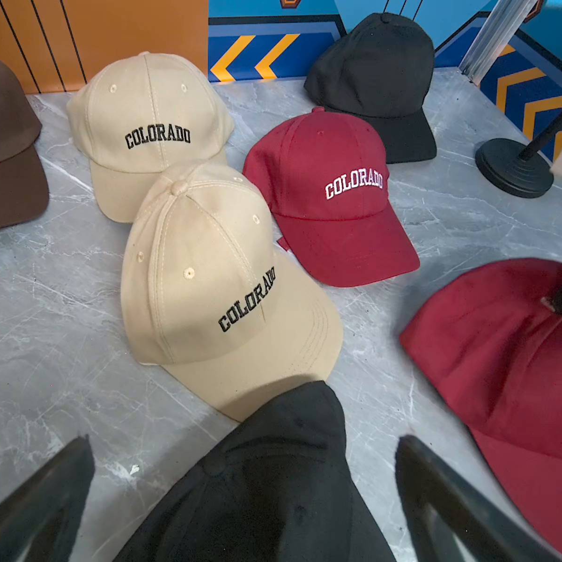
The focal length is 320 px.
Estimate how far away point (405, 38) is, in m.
0.465
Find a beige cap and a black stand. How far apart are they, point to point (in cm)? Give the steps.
Beige cap: pixel (148, 115), depth ≈ 36.6 cm
Black stand: pixel (513, 166), depth ≈ 48.8 cm
Difference across the image ≈ 52.9 cm
Depth difference = 48.8 - 36.6 = 12.2 cm
Total distance = √(difference across the image² + depth difference²) = √(52.9² + 12.2²) = 54.3 cm
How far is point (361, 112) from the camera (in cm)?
49.4
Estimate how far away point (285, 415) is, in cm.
25.2
